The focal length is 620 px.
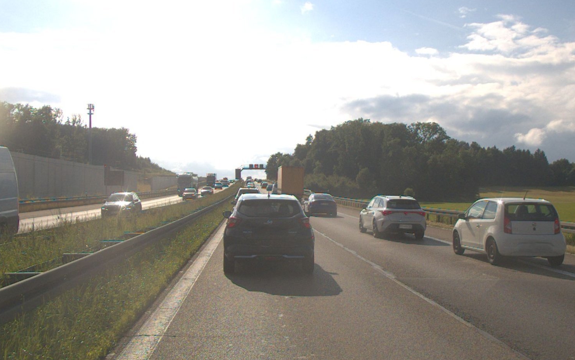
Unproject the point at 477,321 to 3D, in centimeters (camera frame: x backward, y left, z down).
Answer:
(-761, -232, 165)

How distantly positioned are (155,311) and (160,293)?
1.39m

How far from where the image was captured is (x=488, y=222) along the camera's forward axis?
14.6 metres

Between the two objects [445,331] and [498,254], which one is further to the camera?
[498,254]

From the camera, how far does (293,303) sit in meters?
8.79

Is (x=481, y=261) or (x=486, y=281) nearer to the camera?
(x=486, y=281)

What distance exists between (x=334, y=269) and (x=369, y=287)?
226cm

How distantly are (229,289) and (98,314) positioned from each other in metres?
3.63

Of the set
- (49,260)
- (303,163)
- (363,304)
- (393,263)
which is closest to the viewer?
(49,260)

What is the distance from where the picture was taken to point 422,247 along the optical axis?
17720mm

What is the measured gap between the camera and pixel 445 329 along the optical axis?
7.20 meters

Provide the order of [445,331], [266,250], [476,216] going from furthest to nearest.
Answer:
[476,216], [266,250], [445,331]

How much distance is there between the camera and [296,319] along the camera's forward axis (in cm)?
762

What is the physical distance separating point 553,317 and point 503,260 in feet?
20.1

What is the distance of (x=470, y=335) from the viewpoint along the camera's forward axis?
679 cm

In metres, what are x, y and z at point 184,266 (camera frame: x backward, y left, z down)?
(-12.82, 2.13, 1.70)

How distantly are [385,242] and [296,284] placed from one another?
9.75 m

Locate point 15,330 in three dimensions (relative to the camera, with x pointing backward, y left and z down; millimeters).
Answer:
(-5414, 2376, 1250)

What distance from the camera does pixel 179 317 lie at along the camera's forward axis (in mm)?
7703

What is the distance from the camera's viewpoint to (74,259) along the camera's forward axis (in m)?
8.02

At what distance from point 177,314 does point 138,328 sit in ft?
2.95

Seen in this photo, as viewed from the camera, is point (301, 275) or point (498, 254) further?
point (498, 254)

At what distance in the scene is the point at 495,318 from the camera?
7667 mm
